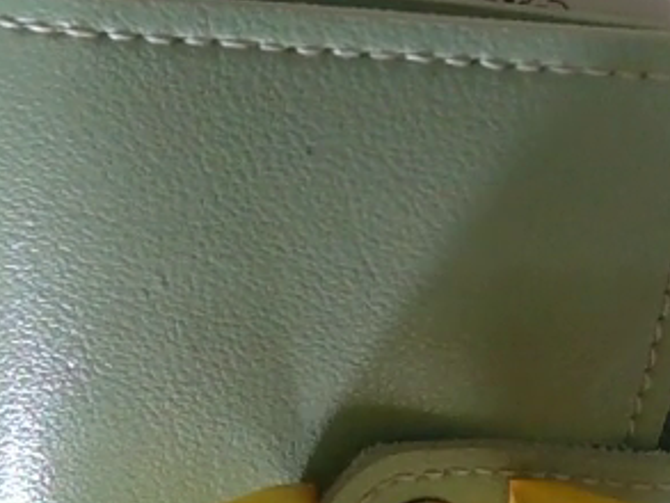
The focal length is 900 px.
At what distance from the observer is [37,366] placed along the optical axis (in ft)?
0.29

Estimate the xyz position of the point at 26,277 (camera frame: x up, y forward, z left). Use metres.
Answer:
(-0.002, 0.085, 0.028)

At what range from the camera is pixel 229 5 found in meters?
0.07

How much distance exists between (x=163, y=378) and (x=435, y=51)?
4.0 centimetres

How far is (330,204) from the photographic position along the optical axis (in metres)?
0.08

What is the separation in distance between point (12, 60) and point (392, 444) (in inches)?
1.90

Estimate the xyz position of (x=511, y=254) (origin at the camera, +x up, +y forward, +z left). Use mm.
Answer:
(0, 80, -16)

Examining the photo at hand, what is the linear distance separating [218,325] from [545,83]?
3.7cm

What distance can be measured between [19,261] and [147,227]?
1.3 cm

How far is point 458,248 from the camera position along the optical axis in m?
0.08

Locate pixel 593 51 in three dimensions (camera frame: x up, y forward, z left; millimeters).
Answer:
(17, 73, -22)

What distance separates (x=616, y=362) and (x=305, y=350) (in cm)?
3.0

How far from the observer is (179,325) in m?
0.09

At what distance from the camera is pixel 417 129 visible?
76mm

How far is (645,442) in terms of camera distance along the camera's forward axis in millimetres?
90

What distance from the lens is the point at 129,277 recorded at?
0.272 feet

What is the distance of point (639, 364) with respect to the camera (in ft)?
0.28

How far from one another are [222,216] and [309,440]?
24mm
